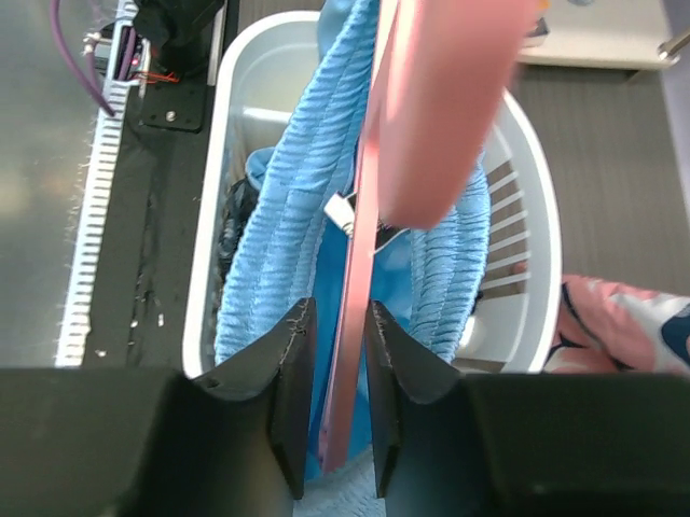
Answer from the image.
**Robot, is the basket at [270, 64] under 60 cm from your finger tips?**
Yes

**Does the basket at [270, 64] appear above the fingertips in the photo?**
Yes

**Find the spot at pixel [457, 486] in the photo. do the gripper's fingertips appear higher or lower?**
Higher

